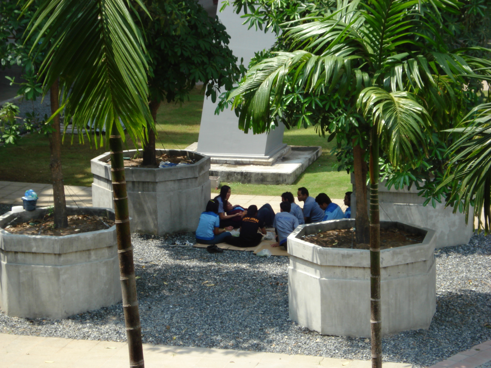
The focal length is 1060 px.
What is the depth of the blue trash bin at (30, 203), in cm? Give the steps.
Endpoints: (21, 199), (37, 199)
Real size ≈ 22.3 cm
Size in the image = 37 - 21 = 16 px
Depth = focal length * real size / size in the image = 1060 * 22.3 / 16 = 1477.4 cm
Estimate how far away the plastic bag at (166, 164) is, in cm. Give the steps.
Endpoints: (159, 164), (177, 164)
Real size ≈ 33.6 cm
Size in the image = 177 - 159 = 18 px
Depth = focal length * real size / size in the image = 1060 * 33.6 / 18 = 1978.7 cm
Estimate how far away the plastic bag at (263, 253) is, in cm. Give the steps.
Endpoints: (256, 253), (271, 255)
Real size ≈ 23.2 cm
Size in the image = sqrt((271 - 256)^2 + (255 - 253)^2) = 15 px
Depth = focal length * real size / size in the image = 1060 * 23.2 / 15 = 1639.5 cm
